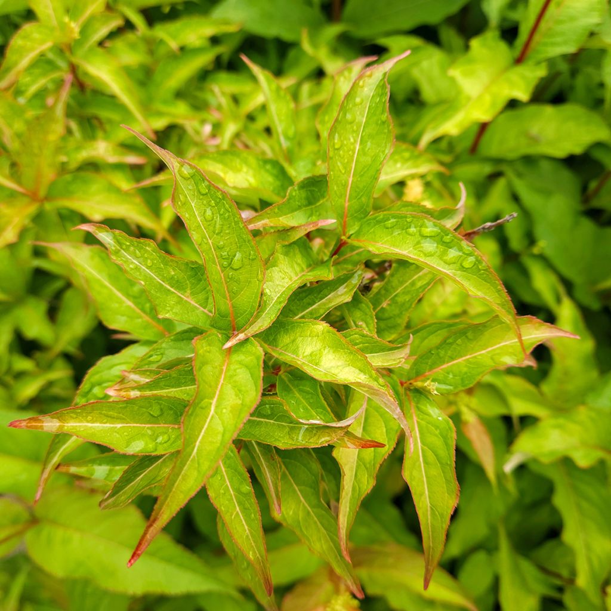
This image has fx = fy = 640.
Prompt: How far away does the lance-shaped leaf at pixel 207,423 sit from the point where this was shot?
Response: approximately 201 millimetres

